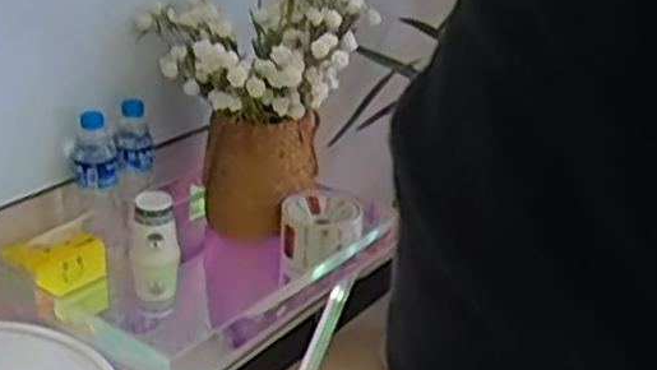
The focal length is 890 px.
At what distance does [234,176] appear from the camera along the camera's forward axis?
1.333 metres

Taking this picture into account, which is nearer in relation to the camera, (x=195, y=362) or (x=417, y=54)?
(x=195, y=362)

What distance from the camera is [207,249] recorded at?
5.230ft

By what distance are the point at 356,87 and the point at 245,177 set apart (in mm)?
605

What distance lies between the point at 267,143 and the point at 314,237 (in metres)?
0.164

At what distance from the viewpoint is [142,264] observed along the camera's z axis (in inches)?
53.13

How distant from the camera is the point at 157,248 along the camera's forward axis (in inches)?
53.67

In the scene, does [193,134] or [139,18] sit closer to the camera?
[139,18]

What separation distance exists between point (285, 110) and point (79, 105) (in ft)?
0.987

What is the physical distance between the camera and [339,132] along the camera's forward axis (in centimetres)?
192.8

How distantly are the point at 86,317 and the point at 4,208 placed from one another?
0.646 ft

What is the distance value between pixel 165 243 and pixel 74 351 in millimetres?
223

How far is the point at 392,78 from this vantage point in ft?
6.194

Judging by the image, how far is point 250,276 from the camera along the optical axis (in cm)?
158.4

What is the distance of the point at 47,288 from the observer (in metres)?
1.228

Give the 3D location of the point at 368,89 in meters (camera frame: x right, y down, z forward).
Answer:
(0.085, -0.204, 1.904)

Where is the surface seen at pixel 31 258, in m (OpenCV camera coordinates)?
(-0.416, 0.103, 1.228)

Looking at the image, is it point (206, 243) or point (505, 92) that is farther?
point (206, 243)

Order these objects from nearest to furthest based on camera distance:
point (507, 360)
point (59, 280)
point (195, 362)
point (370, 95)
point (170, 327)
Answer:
1. point (507, 360)
2. point (195, 362)
3. point (59, 280)
4. point (170, 327)
5. point (370, 95)

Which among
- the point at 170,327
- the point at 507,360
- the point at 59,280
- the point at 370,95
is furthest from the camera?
the point at 370,95

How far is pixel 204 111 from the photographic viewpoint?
61.46 inches

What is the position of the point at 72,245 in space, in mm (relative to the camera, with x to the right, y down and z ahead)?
(-373, 88, 1277)

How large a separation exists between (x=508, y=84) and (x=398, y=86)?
168.8cm
